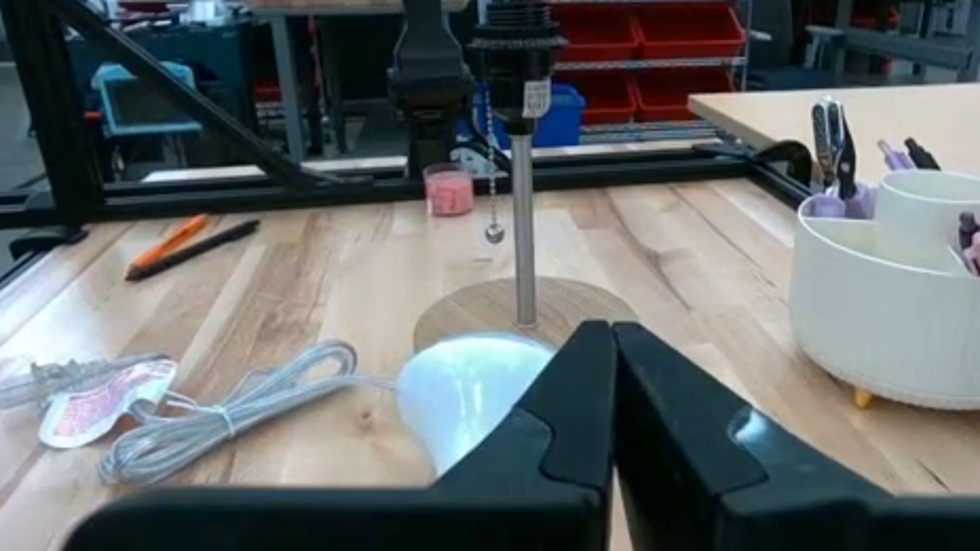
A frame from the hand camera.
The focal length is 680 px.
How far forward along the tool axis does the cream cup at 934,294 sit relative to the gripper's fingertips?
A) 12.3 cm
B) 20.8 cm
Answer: B)
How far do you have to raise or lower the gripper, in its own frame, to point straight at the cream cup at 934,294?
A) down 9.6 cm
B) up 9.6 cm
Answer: A)
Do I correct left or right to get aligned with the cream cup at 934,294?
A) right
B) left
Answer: A)
